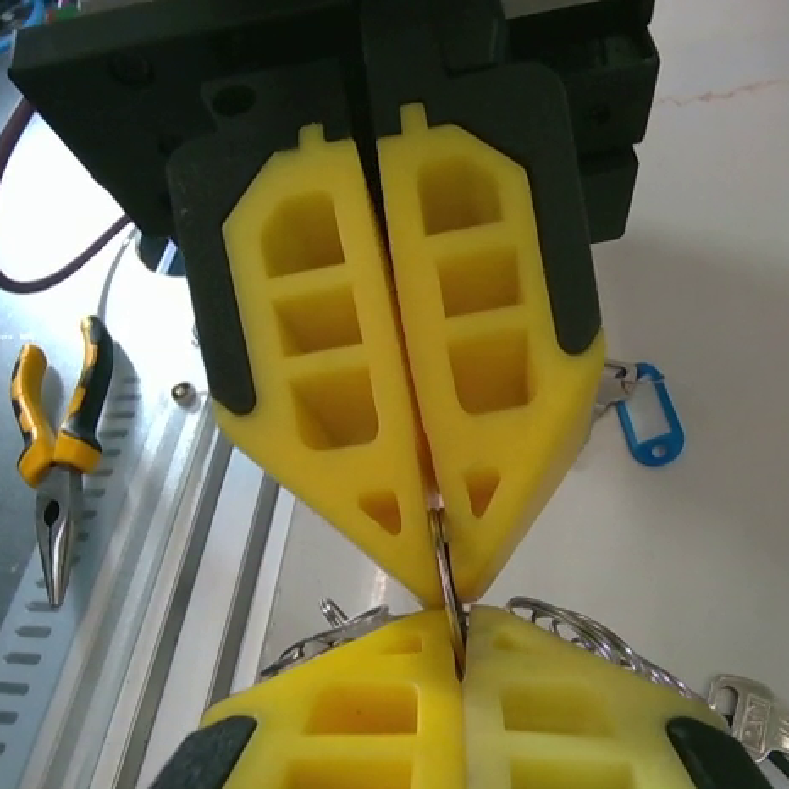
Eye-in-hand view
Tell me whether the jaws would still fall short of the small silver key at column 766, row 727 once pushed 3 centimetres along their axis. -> yes
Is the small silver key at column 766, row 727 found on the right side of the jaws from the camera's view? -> yes
